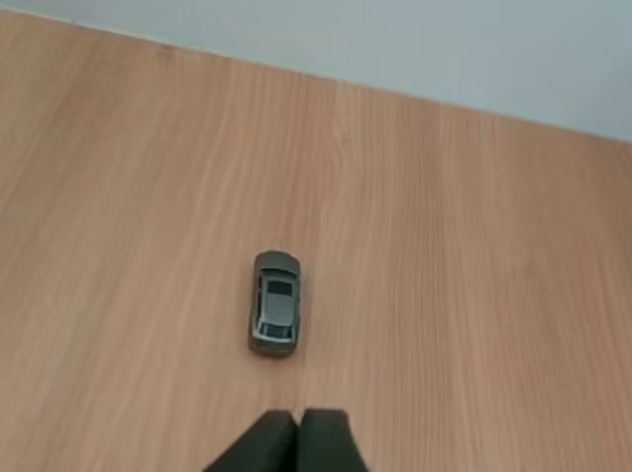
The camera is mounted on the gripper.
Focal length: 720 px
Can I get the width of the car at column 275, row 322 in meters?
0.024

